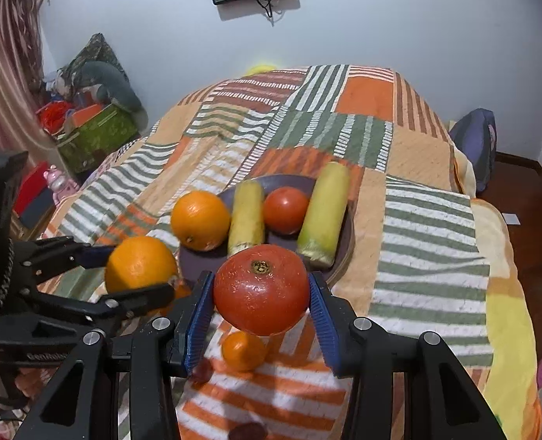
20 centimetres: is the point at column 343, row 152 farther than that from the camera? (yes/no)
Yes
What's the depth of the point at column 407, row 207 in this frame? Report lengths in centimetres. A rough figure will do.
25 centimetres.
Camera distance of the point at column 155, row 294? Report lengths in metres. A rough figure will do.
About 0.14 metres.
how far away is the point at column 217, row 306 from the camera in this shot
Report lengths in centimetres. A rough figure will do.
Maybe 10 centimetres.
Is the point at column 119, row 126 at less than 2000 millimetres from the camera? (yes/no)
Yes
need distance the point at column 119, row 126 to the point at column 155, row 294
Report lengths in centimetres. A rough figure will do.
About 162 centimetres, straight-line.
